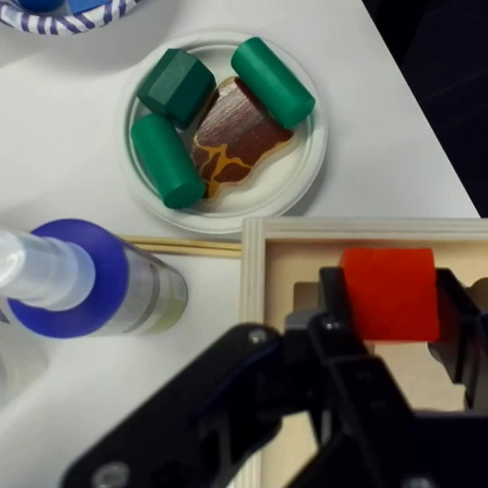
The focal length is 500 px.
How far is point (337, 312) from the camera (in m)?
0.133
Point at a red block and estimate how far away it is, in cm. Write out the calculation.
Location: (388, 273)
Edge pixels: (386, 249), (392, 341)
Size in the image = √((392 - 386)² + (341 - 249)²) = 92 px
Actual size ≈ 3.0 cm
Distance from the camera = focal length · actual size / size in the image = 500 · 3.0 / 92 = 16.3 cm
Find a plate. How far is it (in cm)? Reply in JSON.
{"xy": [276, 187], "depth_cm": 35.4}
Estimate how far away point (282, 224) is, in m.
0.210
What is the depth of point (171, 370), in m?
0.337
